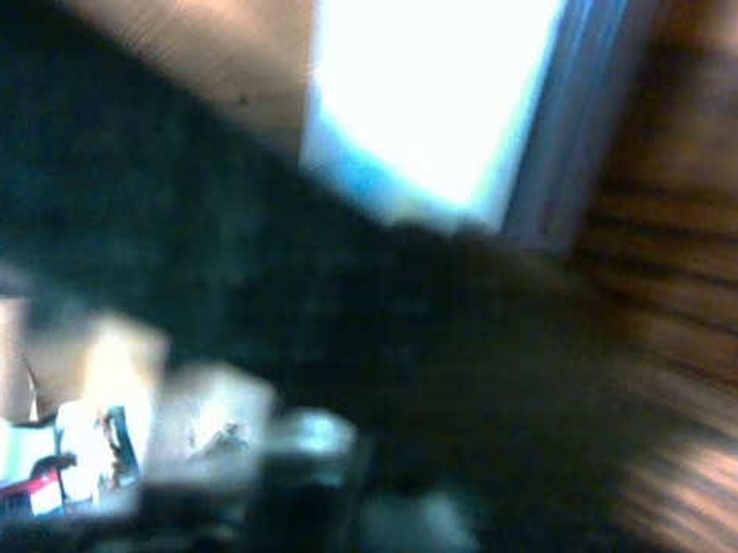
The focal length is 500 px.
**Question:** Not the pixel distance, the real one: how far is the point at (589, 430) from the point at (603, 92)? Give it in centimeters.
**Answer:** 4.4 cm

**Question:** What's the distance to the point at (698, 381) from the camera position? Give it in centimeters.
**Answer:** 6.0 cm

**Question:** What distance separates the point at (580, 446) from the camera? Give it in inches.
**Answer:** 2.7 in

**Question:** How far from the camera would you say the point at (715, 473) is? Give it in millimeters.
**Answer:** 59 mm

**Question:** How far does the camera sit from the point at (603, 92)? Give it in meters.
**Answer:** 0.065 m

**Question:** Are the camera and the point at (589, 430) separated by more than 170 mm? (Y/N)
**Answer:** N

